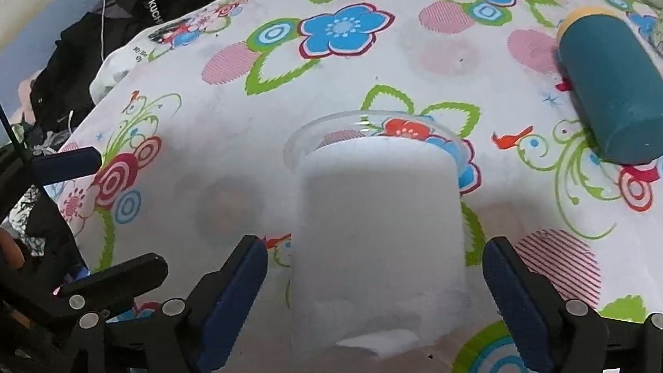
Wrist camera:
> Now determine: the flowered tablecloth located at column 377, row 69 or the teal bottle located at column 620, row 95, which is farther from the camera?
The flowered tablecloth lies farther out.
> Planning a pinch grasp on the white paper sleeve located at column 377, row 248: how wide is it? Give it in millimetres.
roughly 58 mm
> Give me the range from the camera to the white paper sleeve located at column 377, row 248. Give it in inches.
The depth is 4 in.
